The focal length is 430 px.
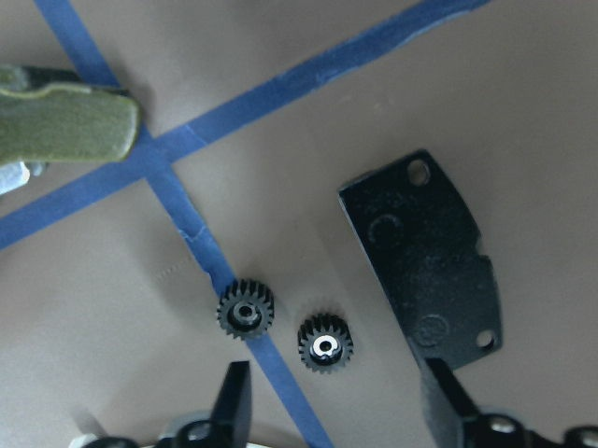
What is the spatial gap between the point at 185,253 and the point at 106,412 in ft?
0.265

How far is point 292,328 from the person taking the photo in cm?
17.7

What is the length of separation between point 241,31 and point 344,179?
2.42 inches

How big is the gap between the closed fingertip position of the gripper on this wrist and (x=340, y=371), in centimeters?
2.5

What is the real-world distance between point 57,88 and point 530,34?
15.1 cm

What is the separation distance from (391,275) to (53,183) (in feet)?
0.413

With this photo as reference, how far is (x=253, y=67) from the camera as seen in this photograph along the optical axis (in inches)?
5.75

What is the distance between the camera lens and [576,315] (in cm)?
18.4

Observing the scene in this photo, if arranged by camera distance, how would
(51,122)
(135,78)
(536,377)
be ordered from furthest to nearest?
(536,377) → (135,78) → (51,122)

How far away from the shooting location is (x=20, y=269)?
0.531 feet

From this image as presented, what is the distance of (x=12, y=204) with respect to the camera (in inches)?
6.08

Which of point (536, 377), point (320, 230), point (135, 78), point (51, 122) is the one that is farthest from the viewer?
point (536, 377)

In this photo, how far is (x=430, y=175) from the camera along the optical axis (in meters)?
0.153

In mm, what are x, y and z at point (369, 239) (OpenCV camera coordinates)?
(25, 5, 157)

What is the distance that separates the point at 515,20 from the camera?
147 mm

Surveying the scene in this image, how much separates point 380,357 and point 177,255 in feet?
0.309

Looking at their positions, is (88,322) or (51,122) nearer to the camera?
(51,122)

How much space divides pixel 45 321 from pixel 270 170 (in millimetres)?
106

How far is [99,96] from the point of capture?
12.3cm

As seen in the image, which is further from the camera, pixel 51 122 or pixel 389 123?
pixel 389 123

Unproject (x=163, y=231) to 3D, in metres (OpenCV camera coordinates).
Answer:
(-0.051, 0.002, 0.161)

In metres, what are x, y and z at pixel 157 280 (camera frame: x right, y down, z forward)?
(-0.055, 0.021, 0.167)

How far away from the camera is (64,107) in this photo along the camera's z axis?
0.122 meters

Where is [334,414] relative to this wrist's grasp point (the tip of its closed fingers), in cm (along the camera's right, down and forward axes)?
(0.2, 2.6, 3.1)

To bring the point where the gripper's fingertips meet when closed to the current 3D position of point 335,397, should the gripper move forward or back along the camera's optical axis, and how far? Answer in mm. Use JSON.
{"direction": "forward", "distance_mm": 28}

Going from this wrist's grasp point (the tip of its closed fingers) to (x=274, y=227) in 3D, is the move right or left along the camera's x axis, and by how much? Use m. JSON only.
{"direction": "left", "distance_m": 0.023}

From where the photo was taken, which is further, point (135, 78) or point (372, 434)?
point (372, 434)
